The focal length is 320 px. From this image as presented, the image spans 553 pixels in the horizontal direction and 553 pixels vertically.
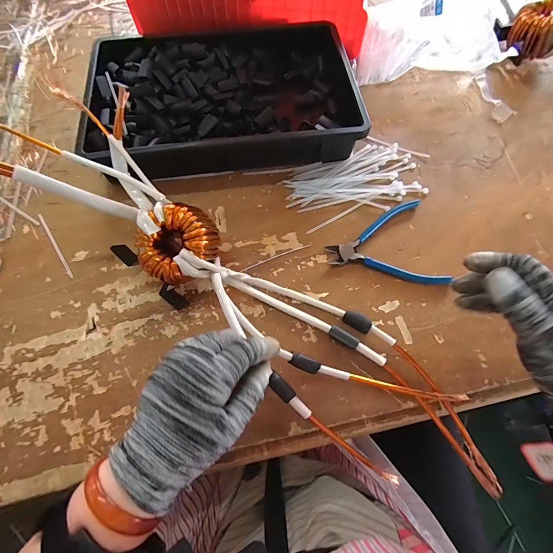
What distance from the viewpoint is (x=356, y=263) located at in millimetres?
398

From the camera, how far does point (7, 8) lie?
0.619m

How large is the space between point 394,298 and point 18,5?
0.881 m

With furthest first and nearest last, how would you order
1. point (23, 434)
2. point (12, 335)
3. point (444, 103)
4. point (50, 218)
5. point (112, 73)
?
point (444, 103) > point (112, 73) > point (50, 218) > point (12, 335) > point (23, 434)

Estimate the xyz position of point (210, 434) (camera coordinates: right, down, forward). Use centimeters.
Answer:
(-4.5, 10.9, 22.1)

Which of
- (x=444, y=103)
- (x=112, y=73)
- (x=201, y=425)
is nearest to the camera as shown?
(x=201, y=425)

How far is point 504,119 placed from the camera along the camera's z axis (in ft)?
1.623

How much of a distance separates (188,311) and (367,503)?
11.82 inches

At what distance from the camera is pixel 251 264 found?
0.397 meters

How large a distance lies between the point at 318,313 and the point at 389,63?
46.0 centimetres

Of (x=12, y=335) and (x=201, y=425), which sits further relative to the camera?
(x=12, y=335)

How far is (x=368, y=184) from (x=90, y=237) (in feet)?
1.236

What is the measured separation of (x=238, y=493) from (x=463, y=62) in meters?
0.721

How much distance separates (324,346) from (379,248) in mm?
147

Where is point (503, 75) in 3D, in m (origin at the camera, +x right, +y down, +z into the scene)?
(0.388, -0.344, 0.547)

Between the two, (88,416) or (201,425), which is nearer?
(201,425)

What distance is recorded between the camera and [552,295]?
0.252 m

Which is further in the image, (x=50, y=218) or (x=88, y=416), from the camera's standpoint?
(x=50, y=218)

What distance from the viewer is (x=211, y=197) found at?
17.22 inches

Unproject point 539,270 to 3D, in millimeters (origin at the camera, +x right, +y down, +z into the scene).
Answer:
(215, -5, 262)

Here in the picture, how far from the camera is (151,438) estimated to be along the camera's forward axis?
219mm

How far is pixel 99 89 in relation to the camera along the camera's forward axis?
447 millimetres

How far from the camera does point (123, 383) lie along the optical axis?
338 millimetres
